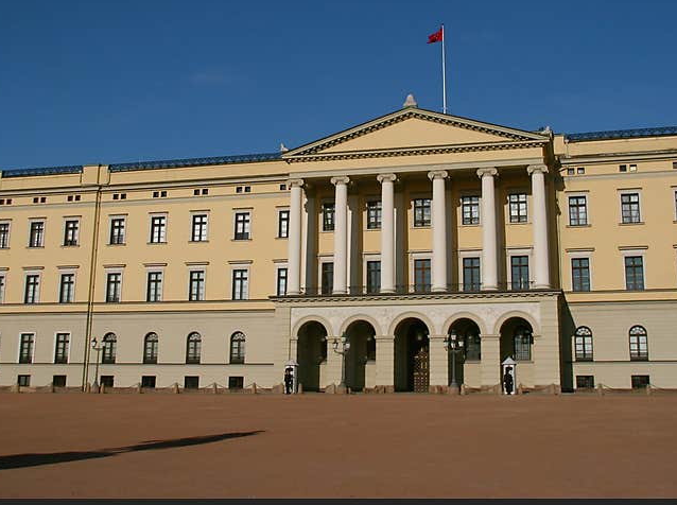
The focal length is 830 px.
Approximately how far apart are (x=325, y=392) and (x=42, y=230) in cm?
2441

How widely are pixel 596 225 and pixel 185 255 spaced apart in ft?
84.3

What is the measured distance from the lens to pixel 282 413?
27.7m

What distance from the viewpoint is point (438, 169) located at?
4728cm

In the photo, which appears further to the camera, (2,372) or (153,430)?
(2,372)

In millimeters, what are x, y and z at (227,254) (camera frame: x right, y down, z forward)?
(-7106, 97, 53146)

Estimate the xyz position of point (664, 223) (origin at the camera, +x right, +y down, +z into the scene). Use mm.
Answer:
(18154, -1629, 46245)

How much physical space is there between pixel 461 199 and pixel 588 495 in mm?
39012

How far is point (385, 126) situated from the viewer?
4867 cm

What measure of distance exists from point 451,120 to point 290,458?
35266 millimetres

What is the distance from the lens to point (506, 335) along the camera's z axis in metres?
46.1

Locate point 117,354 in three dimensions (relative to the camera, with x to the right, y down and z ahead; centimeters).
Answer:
(-1438, 665, 5407)

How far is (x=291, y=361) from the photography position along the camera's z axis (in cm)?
4706

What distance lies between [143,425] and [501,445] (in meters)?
10.3

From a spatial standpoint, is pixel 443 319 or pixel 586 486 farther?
pixel 443 319

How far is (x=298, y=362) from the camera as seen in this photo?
155ft

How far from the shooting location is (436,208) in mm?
47010

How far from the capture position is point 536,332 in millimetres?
43578

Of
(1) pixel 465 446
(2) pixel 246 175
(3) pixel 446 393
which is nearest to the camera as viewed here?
(1) pixel 465 446

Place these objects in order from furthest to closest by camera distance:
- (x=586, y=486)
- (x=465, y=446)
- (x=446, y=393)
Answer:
(x=446, y=393) → (x=465, y=446) → (x=586, y=486)

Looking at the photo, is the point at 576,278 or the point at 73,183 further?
the point at 73,183

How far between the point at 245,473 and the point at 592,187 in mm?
39256

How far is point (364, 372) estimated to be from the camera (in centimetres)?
4853
